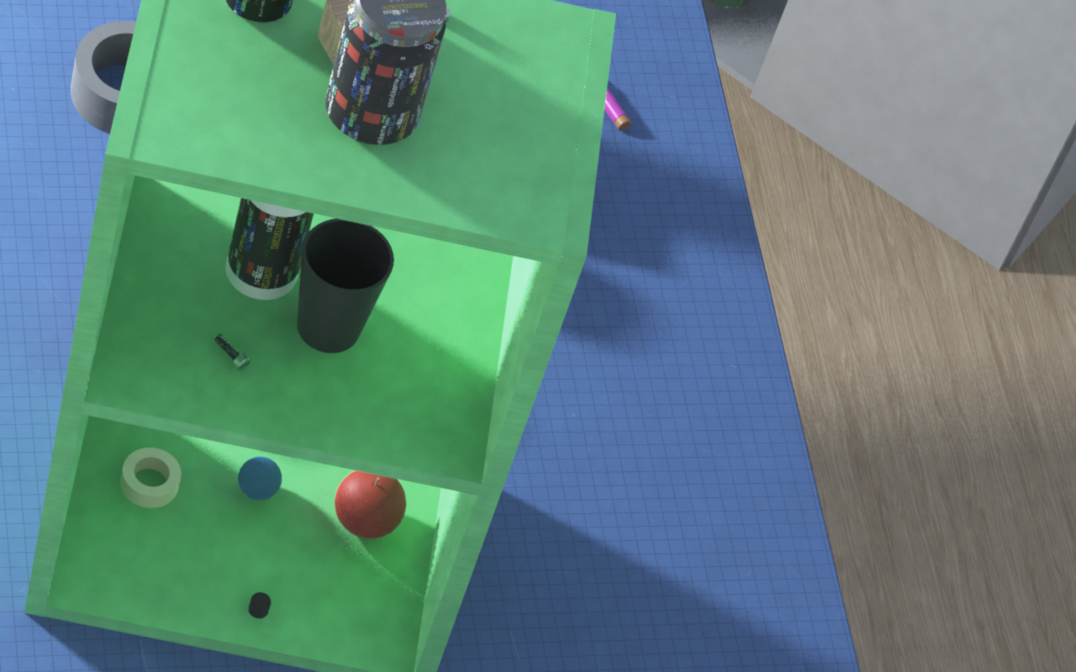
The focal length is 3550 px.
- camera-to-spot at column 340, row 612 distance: 10 feet
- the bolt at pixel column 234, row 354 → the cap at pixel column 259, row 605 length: 1 foot
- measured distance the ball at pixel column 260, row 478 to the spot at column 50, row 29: 2 feet
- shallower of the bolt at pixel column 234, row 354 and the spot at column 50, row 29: The bolt at pixel column 234, row 354
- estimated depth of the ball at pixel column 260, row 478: 10 feet
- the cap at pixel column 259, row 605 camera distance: 10 feet
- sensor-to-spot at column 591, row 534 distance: 11 feet
